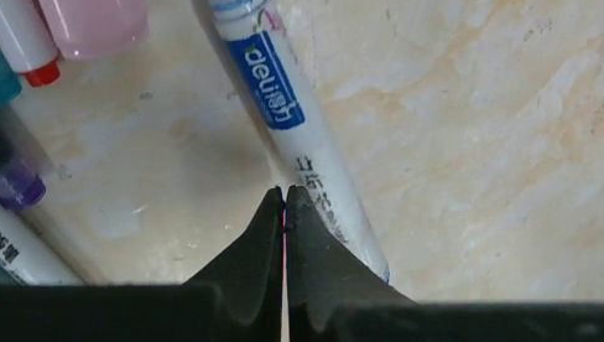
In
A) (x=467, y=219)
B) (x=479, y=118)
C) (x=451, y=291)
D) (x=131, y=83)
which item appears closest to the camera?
(x=131, y=83)

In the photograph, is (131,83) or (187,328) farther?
(131,83)

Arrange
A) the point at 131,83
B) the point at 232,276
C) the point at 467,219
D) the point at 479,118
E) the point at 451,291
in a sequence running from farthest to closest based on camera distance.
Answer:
the point at 451,291 > the point at 467,219 > the point at 479,118 > the point at 131,83 > the point at 232,276

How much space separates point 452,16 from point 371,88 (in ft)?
0.10

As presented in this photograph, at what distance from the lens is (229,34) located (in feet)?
0.39

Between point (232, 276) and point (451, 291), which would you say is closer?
point (232, 276)

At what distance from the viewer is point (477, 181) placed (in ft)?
0.65

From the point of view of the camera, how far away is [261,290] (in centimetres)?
8.1

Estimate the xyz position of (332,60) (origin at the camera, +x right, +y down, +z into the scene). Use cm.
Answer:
(0.8, -3.1, 14.6)

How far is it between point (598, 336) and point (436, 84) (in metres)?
0.14

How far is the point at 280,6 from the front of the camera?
132 mm

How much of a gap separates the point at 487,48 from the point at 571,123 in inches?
2.38

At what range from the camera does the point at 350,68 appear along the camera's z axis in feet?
0.49

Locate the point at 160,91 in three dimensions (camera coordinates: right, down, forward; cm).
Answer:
(-3.5, -2.0, 13.1)

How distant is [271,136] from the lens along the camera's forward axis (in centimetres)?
14.2

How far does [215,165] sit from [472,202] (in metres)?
0.10

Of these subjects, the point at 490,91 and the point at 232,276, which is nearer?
the point at 232,276

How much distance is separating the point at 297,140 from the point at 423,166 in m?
0.06

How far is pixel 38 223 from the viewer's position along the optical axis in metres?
0.14

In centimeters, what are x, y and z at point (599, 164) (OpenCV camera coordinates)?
(12.4, -0.3, 22.4)

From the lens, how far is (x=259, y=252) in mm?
99

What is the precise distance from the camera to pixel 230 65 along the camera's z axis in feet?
0.44

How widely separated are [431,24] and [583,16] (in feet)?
0.20
